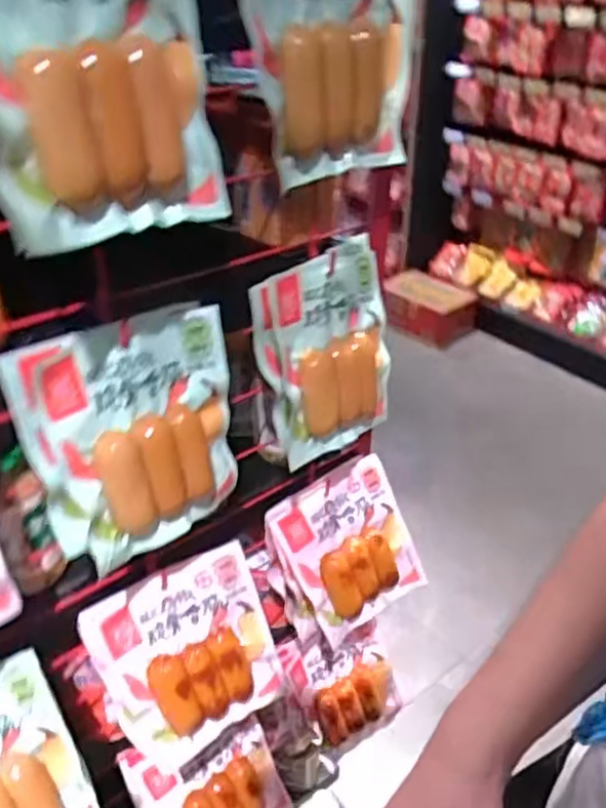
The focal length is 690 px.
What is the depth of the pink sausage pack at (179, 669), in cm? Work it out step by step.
Endpoints: (114, 593), (190, 762)
True size ≈ 14.8 cm
Size in pixels = √((190 - 114)² + (762 - 593)²) = 185 px
Depth = focal length × true size / size in pixels = 690 × 14.8 / 185 = 55.2 cm
